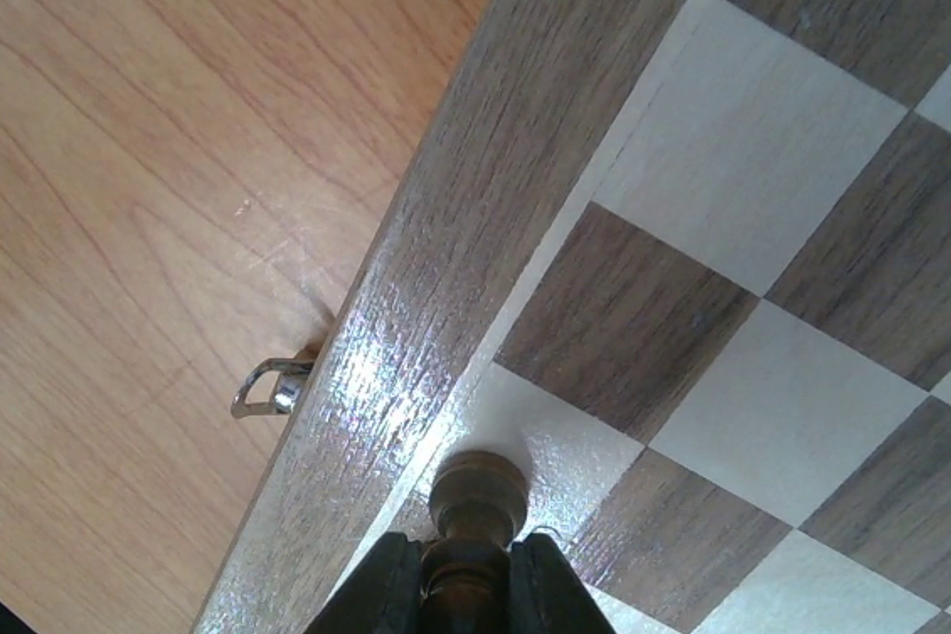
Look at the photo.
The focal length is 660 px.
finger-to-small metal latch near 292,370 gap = 56mm
